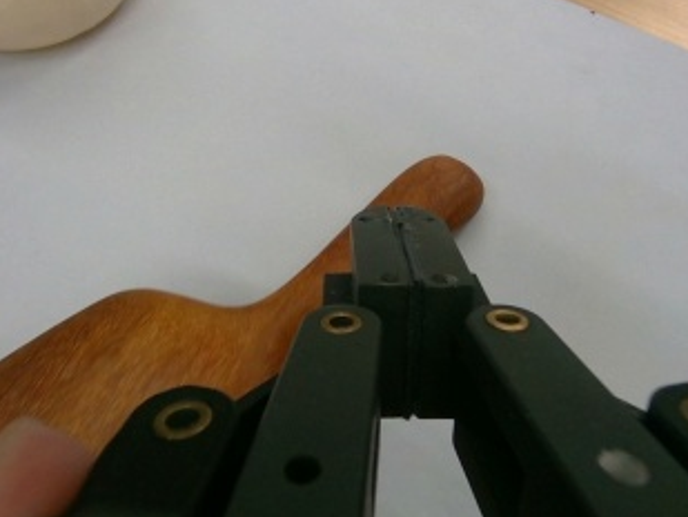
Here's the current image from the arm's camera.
Question: What's the extra depth of the spot at pixel (279, 139) beyond the spot at pixel (415, 469) (millimeters)? Answer in JSON.
Answer: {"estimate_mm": 55}

Question: How far is the spot at pixel (81, 79) from the spot at pixel (446, 76) (millimeters)? Answer in JSON.
Answer: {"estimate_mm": 166}

Question: Now find how far the spot at pixel (381, 30) is from the spot at pixel (279, 139). Measure in millimeters. Answer in JSON.
Answer: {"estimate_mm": 81}

